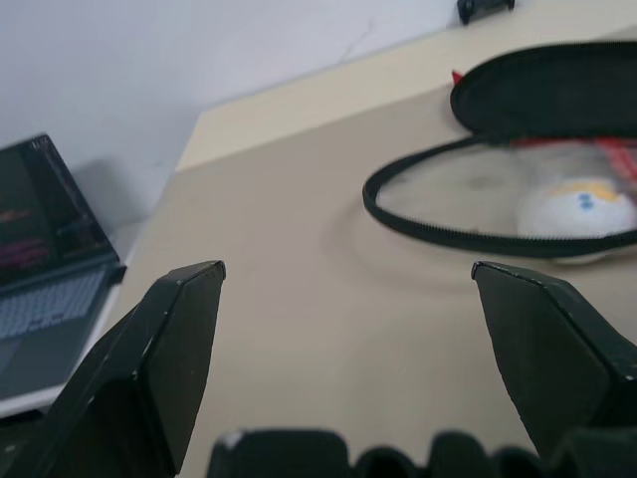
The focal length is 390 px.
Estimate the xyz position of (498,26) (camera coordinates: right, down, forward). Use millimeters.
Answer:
(249, -303, 537)

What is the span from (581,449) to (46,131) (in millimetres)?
865

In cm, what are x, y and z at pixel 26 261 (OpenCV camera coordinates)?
(-53.1, 3.1, 70.5)

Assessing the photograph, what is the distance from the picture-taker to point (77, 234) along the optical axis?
0.670m

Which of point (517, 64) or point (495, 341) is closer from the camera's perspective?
point (495, 341)

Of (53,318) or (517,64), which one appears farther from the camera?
(53,318)

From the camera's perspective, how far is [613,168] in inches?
10.14

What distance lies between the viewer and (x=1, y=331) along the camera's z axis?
656mm

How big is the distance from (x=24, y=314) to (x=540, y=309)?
2.690 feet

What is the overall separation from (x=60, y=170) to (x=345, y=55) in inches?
19.36

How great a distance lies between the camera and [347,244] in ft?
0.978

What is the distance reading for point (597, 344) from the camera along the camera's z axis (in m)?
0.062

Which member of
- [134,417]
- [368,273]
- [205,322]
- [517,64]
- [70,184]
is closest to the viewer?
[134,417]

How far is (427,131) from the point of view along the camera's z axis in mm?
386

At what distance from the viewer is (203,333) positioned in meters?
0.085

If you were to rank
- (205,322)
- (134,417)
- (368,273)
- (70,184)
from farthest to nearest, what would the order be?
(70,184) > (368,273) > (205,322) > (134,417)

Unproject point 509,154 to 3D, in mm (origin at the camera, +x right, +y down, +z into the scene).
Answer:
(153, -72, 315)

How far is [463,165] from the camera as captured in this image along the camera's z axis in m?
0.325

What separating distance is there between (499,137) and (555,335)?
0.295 meters

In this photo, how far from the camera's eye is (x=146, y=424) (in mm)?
61

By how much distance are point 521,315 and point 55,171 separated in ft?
2.344

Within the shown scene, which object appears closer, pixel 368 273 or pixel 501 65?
pixel 368 273

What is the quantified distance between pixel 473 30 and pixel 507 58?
0.169 metres
